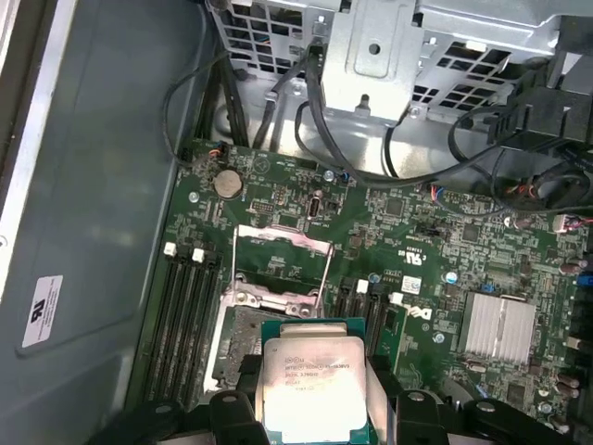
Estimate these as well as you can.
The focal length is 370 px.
- How much distance lies between the spot at (221, 46) and the spot at (38, 152), point to point (millimeters)? Tell me briefly.
- Best guess: 176 millimetres.
- I need to know: is the spot at (17, 215) nearer the camera than the spot at (324, 44) is?
- yep
- How much larger is the depth of the spot at (481, 144) than that of the spot at (161, 408) (millimeters)? Tell me briefly.
- About 181 millimetres.
